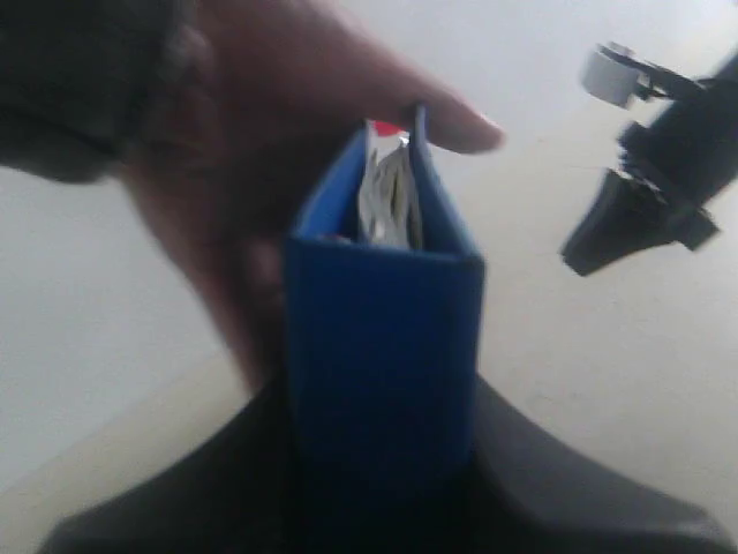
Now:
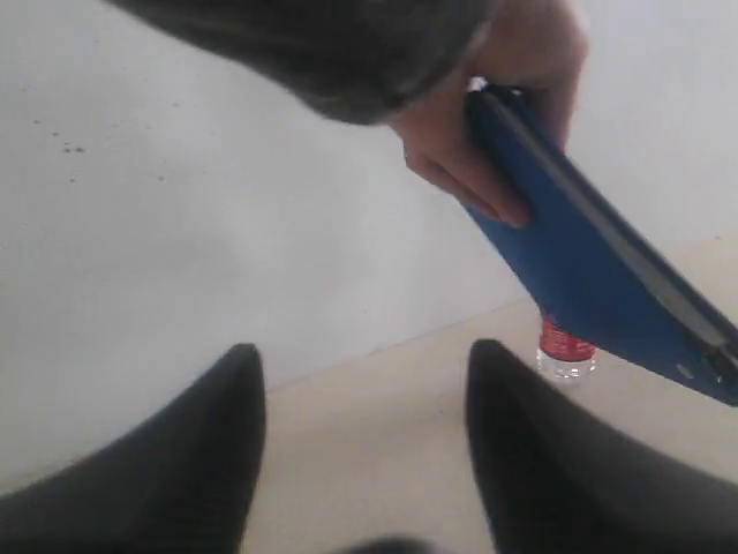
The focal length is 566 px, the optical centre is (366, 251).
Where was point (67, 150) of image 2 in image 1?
out of view
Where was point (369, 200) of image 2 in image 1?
hidden
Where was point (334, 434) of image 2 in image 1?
[218, 406]
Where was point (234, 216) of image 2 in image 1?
[39, 207]
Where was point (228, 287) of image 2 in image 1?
[58, 287]
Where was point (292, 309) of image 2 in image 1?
[141, 295]
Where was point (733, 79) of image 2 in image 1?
out of view
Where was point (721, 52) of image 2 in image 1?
out of view
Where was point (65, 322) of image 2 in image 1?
out of view
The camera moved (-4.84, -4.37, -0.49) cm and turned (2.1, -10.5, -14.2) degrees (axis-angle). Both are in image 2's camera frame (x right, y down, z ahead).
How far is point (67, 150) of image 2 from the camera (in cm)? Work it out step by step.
Match in image 1: out of view, so can't triangulate
Estimated depth ≈ 47.3 cm
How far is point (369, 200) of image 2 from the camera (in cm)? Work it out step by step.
Match in image 1: hidden, so can't triangulate
Estimated depth ≈ 63.0 cm
